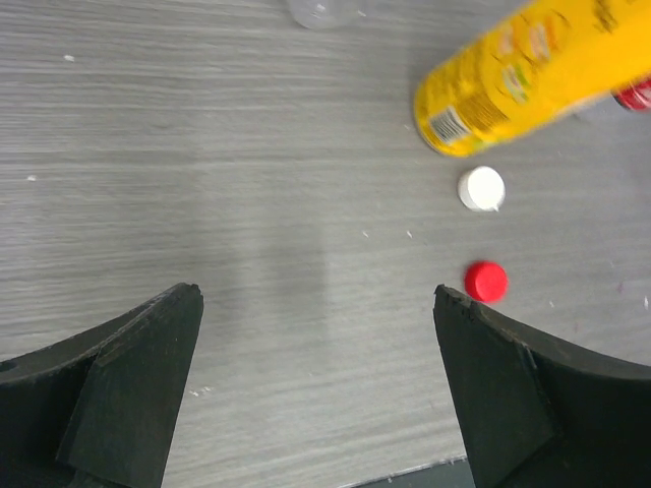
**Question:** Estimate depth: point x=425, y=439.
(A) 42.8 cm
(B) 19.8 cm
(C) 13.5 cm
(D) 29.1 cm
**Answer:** D

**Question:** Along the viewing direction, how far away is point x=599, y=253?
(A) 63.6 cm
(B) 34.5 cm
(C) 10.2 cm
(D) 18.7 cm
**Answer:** B

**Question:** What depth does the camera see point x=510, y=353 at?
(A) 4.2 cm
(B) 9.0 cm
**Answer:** B

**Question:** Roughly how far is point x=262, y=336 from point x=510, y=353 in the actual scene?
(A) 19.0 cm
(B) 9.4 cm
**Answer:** A

